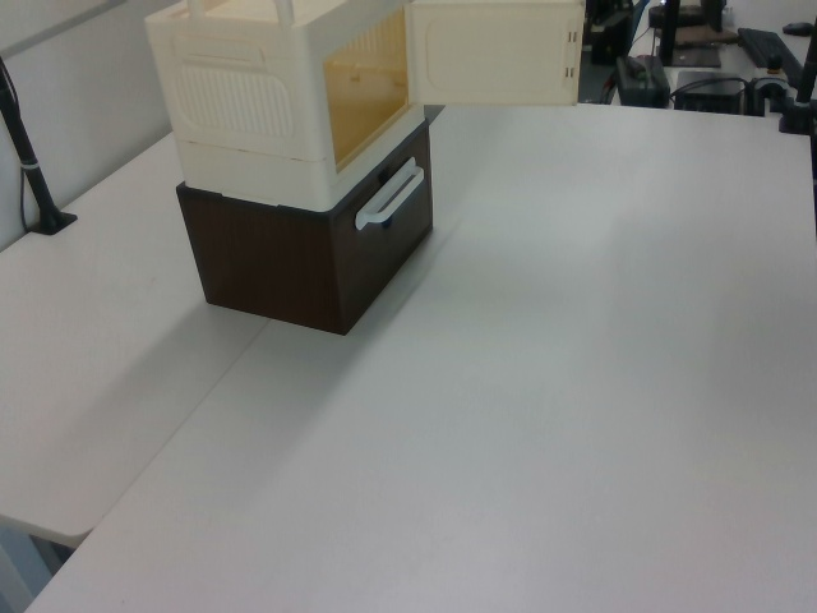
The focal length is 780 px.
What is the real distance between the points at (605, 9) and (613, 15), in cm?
3.9
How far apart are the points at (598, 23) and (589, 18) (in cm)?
3.6
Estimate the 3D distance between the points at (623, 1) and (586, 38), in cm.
9.8
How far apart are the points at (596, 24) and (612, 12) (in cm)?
5.2
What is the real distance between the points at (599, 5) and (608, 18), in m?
0.028
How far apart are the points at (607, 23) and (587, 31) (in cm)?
4.2
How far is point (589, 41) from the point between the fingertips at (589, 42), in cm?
1.3
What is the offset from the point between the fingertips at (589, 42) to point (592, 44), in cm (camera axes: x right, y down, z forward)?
0.3, 0.6, -1.3
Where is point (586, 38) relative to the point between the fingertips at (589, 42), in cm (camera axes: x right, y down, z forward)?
-0.7, -0.1, -1.4
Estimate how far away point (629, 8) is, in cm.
111.5
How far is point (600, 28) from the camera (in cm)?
118.3
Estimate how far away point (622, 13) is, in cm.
112.2
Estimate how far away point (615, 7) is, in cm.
111.3
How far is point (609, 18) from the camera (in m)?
1.134
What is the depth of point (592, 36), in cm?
119.1
